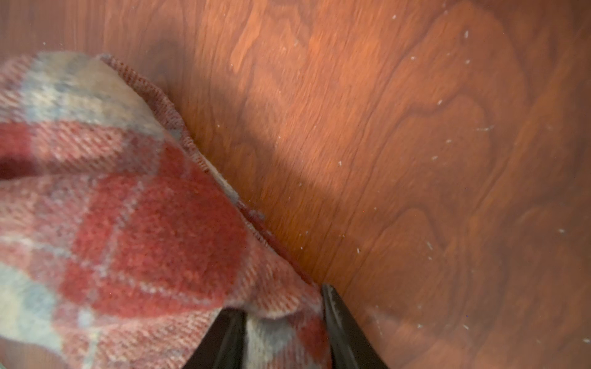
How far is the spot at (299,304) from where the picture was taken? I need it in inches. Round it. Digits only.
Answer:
3
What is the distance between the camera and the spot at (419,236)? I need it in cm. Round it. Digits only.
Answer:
9
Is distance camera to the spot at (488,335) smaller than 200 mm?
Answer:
yes
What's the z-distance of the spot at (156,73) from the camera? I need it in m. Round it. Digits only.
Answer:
0.11
